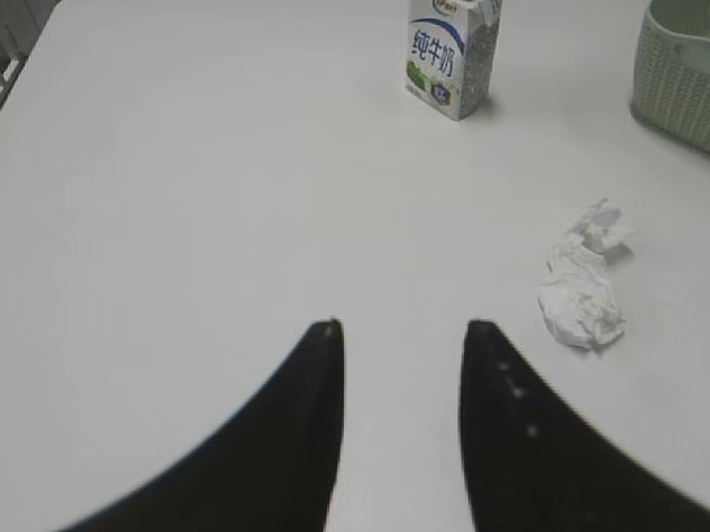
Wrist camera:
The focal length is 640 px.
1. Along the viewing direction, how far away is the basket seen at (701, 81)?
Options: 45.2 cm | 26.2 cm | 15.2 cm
45.2 cm
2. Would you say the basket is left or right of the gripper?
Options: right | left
right
